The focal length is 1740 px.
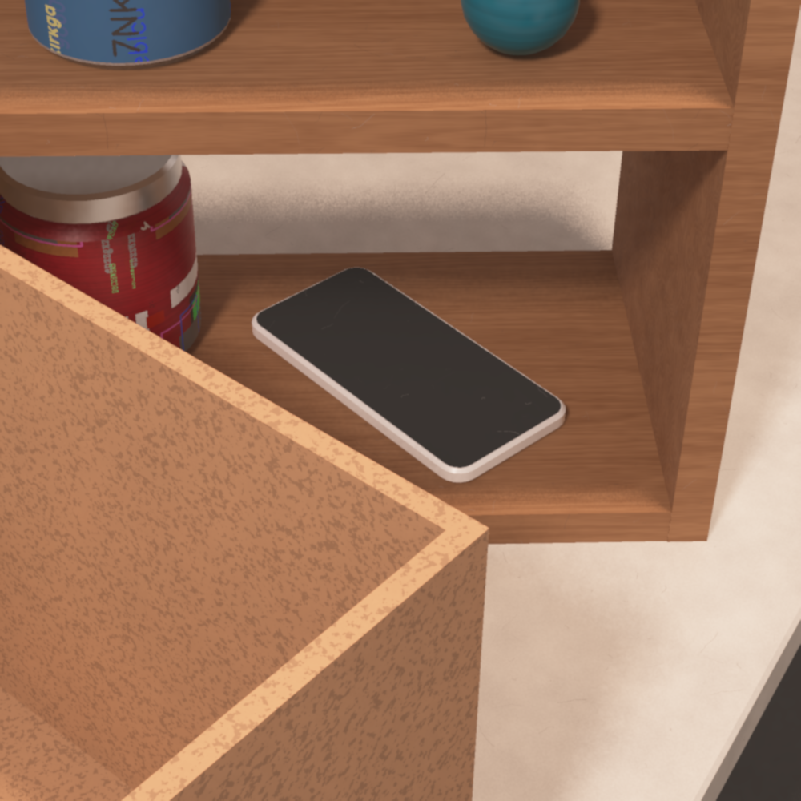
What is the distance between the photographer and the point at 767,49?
1.927 ft

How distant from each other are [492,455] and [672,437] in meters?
0.076

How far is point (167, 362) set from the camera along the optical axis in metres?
0.472

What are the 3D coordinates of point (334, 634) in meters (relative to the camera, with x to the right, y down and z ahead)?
(-0.015, 0.053, 0.396)

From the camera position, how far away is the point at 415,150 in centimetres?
60.8

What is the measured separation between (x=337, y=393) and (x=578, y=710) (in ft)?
0.623

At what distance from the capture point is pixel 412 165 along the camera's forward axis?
96.2 centimetres

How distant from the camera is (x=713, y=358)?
0.672 metres

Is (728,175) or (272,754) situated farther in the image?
(728,175)

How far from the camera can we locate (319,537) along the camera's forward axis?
462 millimetres

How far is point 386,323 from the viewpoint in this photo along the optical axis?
0.809 meters

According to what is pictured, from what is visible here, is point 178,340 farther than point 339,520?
Yes

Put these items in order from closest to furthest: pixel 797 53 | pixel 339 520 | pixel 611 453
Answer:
1. pixel 339 520
2. pixel 611 453
3. pixel 797 53

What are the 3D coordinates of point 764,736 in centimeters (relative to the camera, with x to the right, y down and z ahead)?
(30.6, 28.2, 146.0)

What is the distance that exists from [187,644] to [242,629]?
3.5 centimetres

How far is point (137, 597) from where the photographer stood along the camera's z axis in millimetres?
551

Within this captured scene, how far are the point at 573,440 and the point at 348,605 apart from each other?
305 mm

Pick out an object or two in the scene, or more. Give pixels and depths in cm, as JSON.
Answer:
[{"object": "phone", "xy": [409, 373], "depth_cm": 78.0}]
